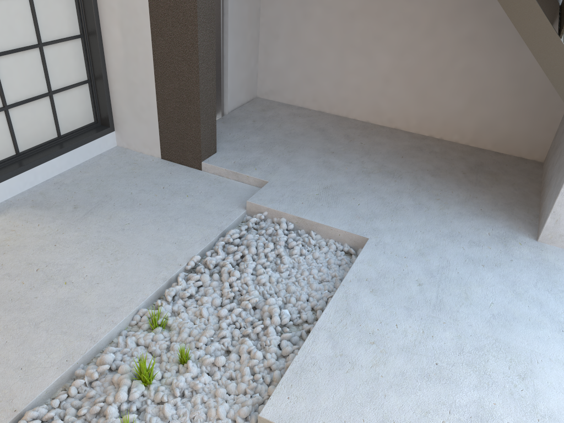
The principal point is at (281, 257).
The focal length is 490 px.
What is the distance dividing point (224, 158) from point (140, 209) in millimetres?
707

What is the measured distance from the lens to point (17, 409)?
1.59 metres

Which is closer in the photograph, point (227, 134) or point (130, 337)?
point (130, 337)

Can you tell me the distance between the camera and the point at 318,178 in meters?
2.96

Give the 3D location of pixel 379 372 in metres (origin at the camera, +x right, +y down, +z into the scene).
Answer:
(0.35, 0.41, 1.75)

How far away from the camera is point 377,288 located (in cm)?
213

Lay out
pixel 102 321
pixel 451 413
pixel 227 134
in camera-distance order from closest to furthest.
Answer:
1. pixel 451 413
2. pixel 102 321
3. pixel 227 134

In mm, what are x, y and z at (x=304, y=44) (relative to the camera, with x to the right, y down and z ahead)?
(174, -1620, 3705)

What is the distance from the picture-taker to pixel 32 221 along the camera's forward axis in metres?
2.47

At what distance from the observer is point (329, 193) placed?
9.21ft

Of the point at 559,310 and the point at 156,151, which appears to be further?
the point at 156,151

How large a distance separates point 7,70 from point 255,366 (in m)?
2.03

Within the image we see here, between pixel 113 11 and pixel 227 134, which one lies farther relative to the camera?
pixel 227 134

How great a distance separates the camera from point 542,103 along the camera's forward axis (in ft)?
10.6

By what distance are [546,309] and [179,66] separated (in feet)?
7.38

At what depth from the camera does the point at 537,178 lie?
3.18 metres

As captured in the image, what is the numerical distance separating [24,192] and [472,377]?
244cm

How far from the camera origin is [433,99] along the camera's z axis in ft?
11.5

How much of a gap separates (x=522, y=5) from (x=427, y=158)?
131 centimetres

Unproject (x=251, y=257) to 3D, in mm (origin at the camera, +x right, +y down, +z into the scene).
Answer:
(-147, 0, 2343)

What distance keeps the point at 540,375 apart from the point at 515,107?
219 cm

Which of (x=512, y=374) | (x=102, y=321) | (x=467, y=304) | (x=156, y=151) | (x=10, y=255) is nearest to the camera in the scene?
(x=512, y=374)

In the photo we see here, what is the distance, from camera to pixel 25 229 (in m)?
2.41
